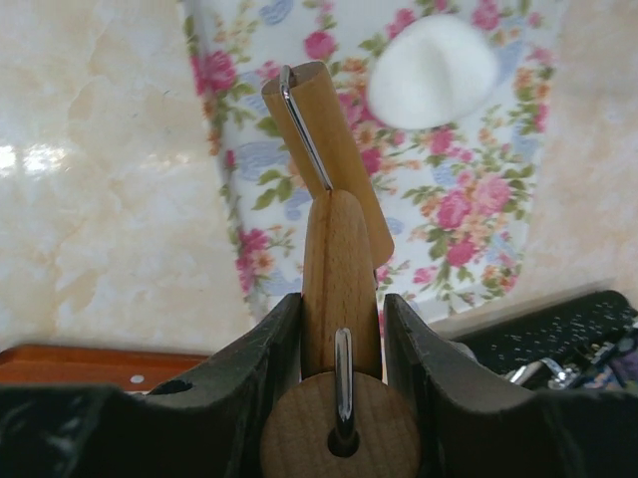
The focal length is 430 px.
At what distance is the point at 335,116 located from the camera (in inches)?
6.65

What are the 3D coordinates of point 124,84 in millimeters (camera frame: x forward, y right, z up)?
(209, -91, 73)

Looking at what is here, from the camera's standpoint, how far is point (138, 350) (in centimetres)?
27.8

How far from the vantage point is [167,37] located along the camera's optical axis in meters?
0.20

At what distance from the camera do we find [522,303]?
1.256ft

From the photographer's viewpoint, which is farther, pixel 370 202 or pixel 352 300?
pixel 370 202

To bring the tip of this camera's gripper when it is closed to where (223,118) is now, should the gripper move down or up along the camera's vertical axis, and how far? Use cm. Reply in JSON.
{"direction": "up", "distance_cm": 8.4}

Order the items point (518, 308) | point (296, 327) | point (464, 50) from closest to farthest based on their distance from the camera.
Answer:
point (296, 327)
point (464, 50)
point (518, 308)

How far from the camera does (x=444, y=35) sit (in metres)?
0.24

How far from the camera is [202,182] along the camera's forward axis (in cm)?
24.2

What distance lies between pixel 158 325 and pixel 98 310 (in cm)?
3.4

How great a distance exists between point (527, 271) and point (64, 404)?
388 mm

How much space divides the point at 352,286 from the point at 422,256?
0.20 meters

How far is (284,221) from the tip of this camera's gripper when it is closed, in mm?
124

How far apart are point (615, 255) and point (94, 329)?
17.47 inches

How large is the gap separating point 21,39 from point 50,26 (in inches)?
0.50

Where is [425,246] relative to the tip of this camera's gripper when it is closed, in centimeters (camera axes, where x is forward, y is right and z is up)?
(16.0, 6.8, 1.6)

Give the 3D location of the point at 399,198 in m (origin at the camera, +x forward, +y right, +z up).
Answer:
(0.282, 0.053, 0.027)

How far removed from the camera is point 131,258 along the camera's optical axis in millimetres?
249

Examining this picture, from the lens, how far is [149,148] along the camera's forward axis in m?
0.23

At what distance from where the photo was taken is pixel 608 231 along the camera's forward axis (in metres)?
0.38

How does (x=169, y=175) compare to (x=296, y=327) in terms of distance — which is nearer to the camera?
(x=296, y=327)

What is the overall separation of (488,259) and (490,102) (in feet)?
0.42

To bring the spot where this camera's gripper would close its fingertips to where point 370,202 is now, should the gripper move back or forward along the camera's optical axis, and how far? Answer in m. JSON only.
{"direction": "forward", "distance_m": 0.031}

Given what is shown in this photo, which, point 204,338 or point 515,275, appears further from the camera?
point 515,275

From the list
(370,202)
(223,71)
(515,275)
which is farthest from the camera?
(515,275)

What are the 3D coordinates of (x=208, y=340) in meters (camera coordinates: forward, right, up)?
(0.291, -0.072, -0.067)
